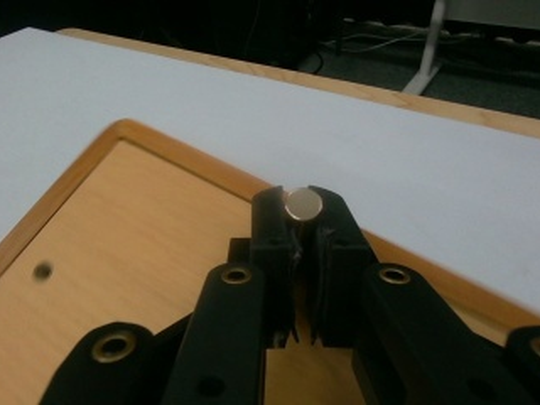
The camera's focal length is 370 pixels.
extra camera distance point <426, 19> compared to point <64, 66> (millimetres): 1470
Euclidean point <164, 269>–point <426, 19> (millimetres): 2147
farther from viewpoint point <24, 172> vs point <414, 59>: point <414, 59>
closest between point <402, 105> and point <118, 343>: point <118, 343>
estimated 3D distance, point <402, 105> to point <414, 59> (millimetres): 1627
